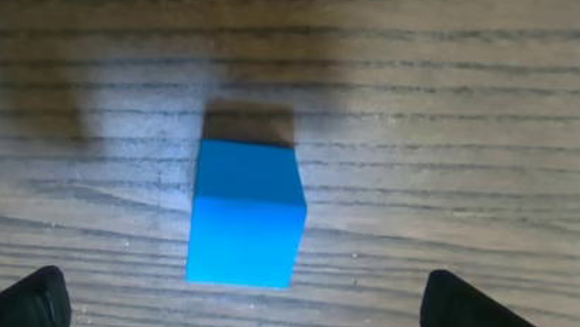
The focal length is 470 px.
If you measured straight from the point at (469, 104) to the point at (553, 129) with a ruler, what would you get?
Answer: I'd say 2.8cm.
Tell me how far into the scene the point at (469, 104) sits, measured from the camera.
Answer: The depth is 13.0cm.
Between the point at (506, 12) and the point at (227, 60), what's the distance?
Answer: Best guess: 7.0cm.
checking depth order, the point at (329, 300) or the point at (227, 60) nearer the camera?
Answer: The point at (227, 60) is closest.
